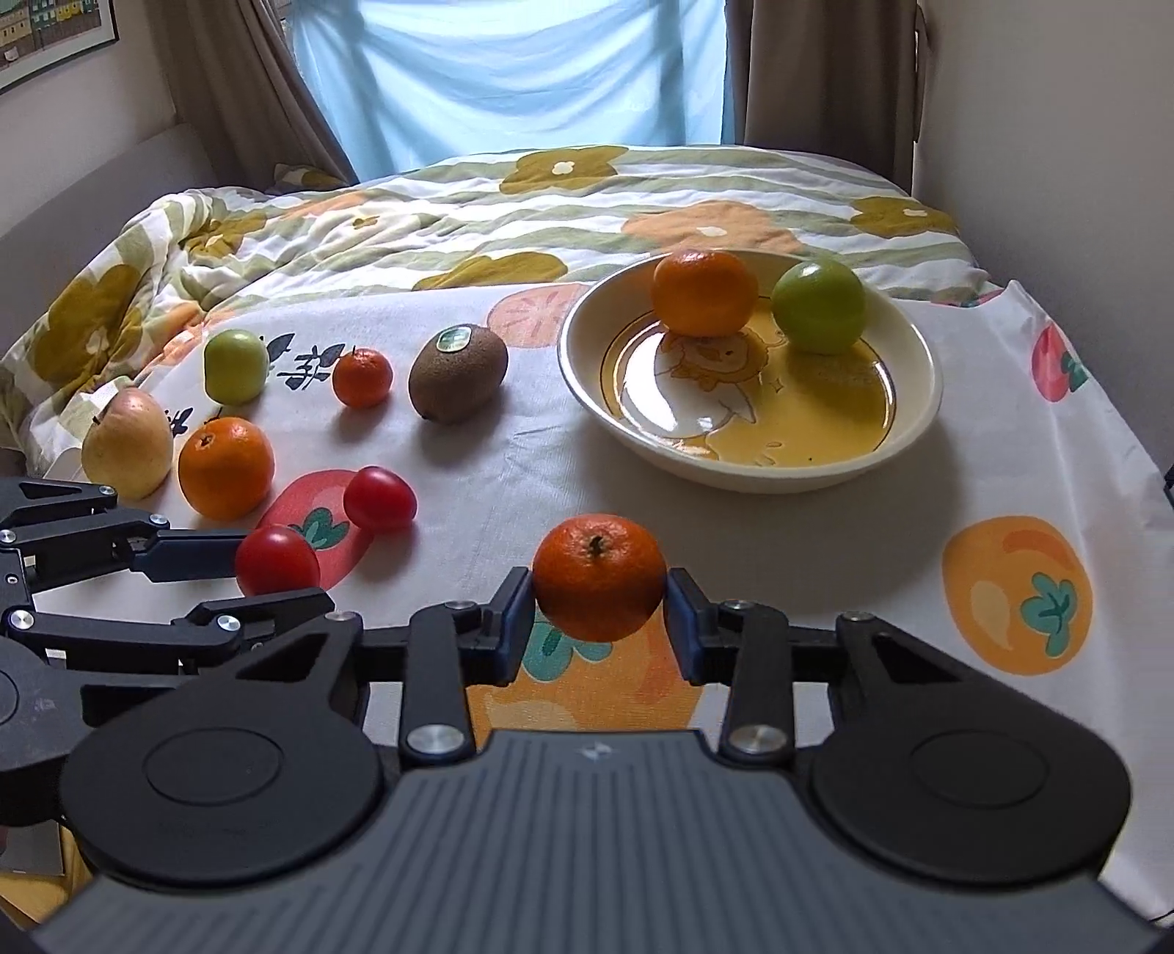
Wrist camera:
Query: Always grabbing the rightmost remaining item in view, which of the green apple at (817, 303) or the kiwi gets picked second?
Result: The kiwi.
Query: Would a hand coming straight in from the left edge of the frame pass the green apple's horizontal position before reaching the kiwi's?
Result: No.
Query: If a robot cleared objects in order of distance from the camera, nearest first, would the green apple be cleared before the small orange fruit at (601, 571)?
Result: No.
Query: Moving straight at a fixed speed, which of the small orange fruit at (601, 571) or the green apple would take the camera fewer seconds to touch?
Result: The small orange fruit.
